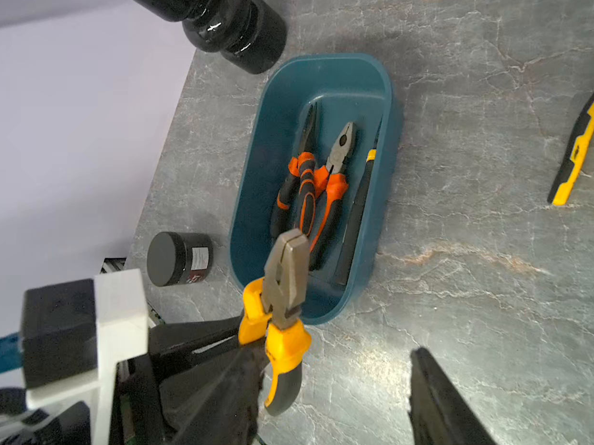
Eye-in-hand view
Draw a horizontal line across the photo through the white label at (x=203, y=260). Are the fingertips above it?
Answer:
No.
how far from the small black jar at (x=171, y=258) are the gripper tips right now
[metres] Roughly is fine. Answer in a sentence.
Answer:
Right now, the small black jar at (x=171, y=258) is 0.39 metres from the gripper tips.
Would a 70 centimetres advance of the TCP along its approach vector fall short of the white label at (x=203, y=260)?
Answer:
No.
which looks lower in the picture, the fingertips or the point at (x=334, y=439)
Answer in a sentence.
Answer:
The point at (x=334, y=439) is lower in the picture.
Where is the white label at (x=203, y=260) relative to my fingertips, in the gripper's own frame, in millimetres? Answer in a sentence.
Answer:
Measured from the fingertips in the tool frame, the white label at (x=203, y=260) lies 182 millimetres left, 202 millimetres down and 299 millimetres forward.
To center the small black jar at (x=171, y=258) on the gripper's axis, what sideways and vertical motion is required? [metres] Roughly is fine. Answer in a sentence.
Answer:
The sideways and vertical offset from the gripper's axis to the small black jar at (x=171, y=258) is 0.21 metres left and 0.18 metres down.
